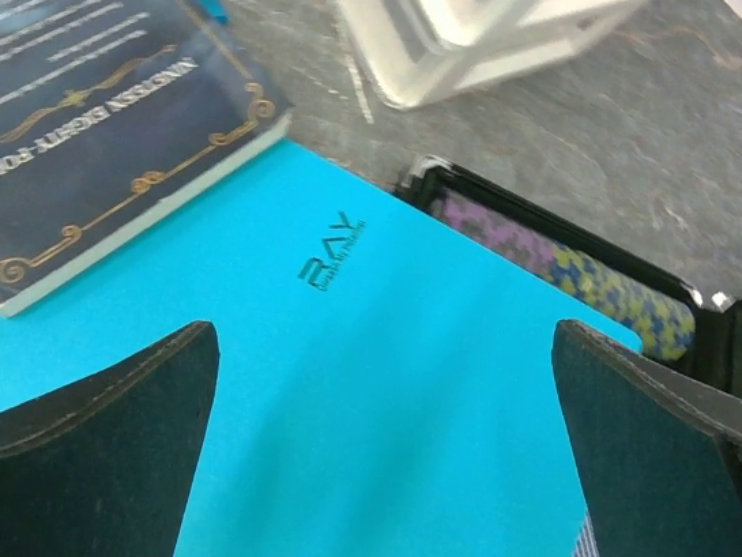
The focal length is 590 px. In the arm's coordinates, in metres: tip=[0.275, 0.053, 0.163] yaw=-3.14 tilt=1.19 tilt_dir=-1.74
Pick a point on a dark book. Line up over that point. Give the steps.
Dark book: pixel (38, 85)
Going straight down, the gripper lands at: (283, 368)
Error right in the image: about -0.108 m
Error up in the image: about 0.113 m
Image right, in the arm's axes = (cos(yaw), sin(yaw)) = (cos(-3.14), sin(-3.14)) = (-1.000, -0.002)
Image up, in the arm's axes = (-sin(yaw), cos(yaw)) = (0.002, -1.000)
Move = error right * image right + error up * image up = -0.108 * (-1.000, -0.002) + 0.113 * (0.002, -1.000) = (0.108, -0.113) m
New position = tip + move = (0.275, 0.053) + (0.108, -0.113) = (0.383, -0.060) m
Length of the move = sqrt(0.108^2 + (-0.113)^2) = 0.156 m
Already lined up (within 0.02 m)? 0.156 >= 0.02, so no
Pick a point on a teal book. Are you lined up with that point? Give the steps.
Teal book: pixel (387, 480)
Going straight down, the gripper lands at: (283, 368)
Error right in the image: about 0.043 m
Error up in the image: about -0.045 m
Image right, in the arm's axes = (cos(yaw), sin(yaw)) = (cos(-3.14), sin(-3.14)) = (-1.000, -0.002)
Image up, in the arm's axes = (-sin(yaw), cos(yaw)) = (0.002, -1.000)
Move = error right * image right + error up * image up = 0.043 * (-1.000, -0.002) + (-0.045) * (0.002, -1.000) = (-0.043, 0.045) m
New position = tip + move = (0.275, 0.053) + (-0.043, 0.045) = (0.232, 0.098) m
Length of the move = sqrt((-0.043)^2 + 0.045^2) = 0.062 m
Lined up (within 0.02 m)? 0.062 >= 0.02, so no
